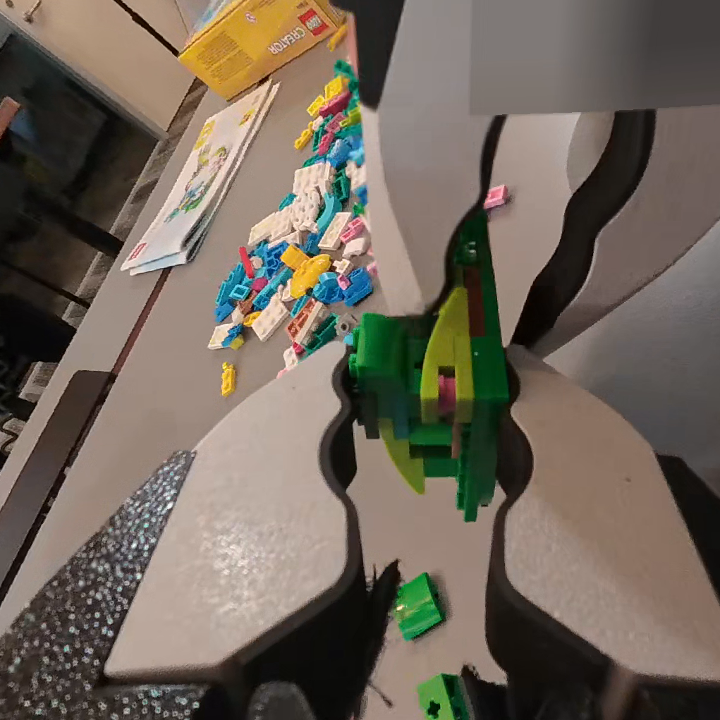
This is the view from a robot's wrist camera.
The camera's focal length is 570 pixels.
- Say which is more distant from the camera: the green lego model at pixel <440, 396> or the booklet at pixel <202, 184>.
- The booklet.
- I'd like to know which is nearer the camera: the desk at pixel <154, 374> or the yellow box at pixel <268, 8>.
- The desk.
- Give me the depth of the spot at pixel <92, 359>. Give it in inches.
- 22.1 inches.
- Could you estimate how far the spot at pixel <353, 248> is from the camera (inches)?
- 12.4 inches.
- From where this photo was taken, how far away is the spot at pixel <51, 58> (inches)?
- 148.3 inches.
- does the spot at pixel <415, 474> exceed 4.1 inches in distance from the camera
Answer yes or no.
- Yes.
